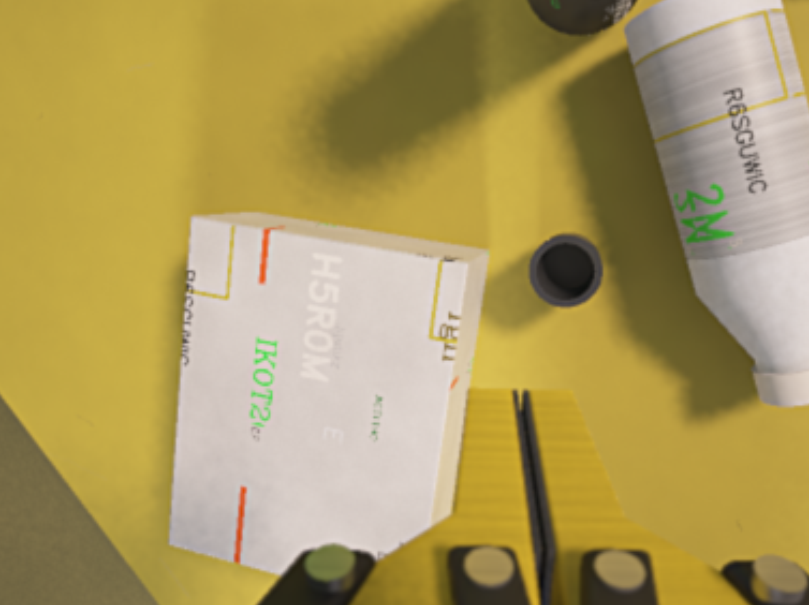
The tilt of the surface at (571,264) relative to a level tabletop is 0°.
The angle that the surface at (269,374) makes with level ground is 0°.
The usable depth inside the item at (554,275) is 3 centimetres.
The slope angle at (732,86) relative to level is 1°.
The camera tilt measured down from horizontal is 71°.
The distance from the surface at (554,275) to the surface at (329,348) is 11 centimetres.
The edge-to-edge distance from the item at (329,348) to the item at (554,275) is 2 centimetres.
